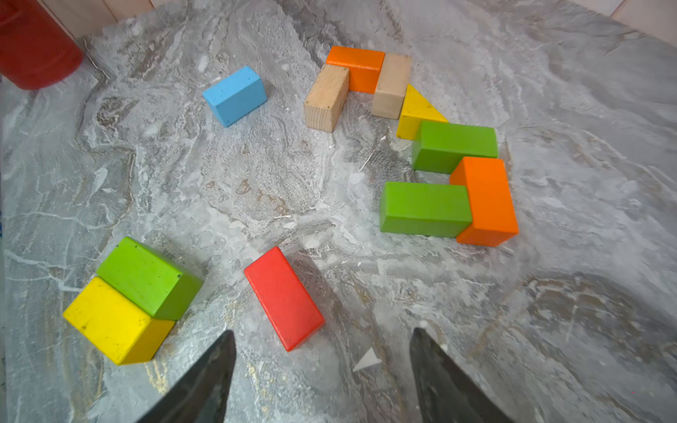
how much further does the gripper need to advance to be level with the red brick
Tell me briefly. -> About 5.0 centimeters.
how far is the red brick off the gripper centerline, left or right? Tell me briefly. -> I'd say 2.7 centimeters left.
